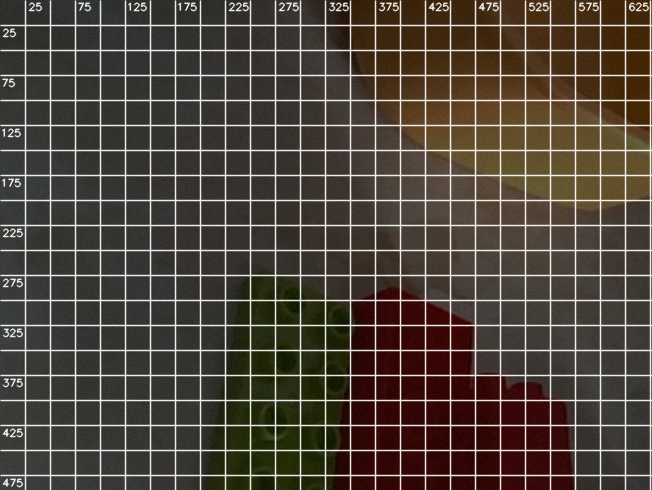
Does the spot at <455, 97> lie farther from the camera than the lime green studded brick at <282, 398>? yes
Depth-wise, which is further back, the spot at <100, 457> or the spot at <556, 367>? spot at <556, 367>
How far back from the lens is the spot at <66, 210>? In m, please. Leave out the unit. 0.213
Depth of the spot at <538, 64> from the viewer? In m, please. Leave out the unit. 0.241
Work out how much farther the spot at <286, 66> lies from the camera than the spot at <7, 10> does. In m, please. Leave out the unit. 0.055
